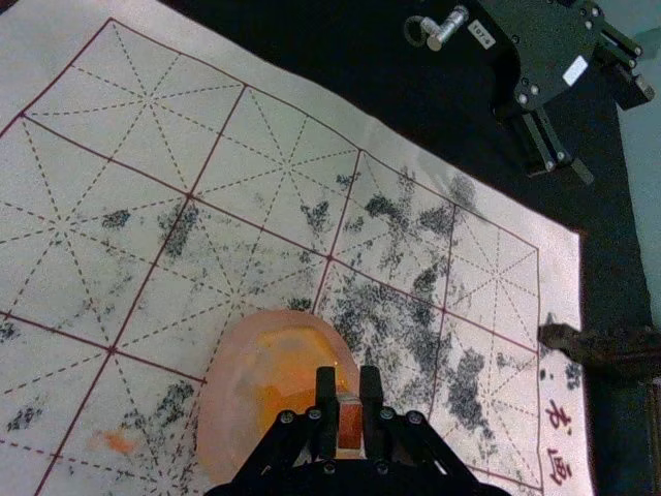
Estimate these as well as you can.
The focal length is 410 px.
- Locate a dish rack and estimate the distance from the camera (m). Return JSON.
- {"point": null, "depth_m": null}
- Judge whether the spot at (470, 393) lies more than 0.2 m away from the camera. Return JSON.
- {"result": true}
